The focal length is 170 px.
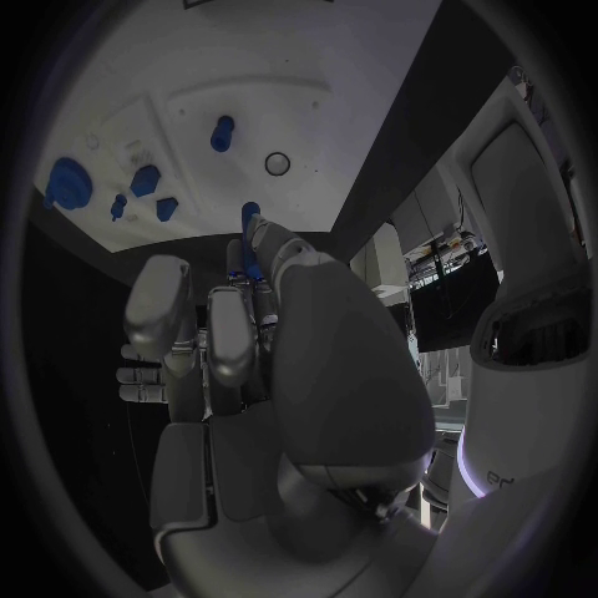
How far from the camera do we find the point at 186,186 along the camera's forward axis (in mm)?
130

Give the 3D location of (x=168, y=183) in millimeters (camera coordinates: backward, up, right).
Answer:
(-120, 89, -123)

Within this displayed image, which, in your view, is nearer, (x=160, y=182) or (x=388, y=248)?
(x=160, y=182)

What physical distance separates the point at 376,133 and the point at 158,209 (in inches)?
8.54

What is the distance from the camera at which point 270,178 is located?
0.14 m

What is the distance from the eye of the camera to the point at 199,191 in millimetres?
141

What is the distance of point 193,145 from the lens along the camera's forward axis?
9.7cm

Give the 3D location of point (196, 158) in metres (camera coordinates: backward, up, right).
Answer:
(-0.109, 0.095, -0.084)

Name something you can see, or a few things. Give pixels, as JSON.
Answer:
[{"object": "small blue cylindrical peg", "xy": [246, 217]}]

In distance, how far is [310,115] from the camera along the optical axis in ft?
0.30

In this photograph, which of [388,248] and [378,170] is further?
[388,248]

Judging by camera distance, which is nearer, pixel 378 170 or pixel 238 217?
pixel 378 170

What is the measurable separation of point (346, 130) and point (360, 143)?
0.063 ft

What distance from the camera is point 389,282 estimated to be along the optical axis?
4.560 feet

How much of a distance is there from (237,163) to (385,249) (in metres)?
1.60

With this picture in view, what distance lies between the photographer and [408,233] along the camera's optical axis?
893 mm

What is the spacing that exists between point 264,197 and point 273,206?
0.02 m

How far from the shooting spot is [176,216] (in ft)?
0.53
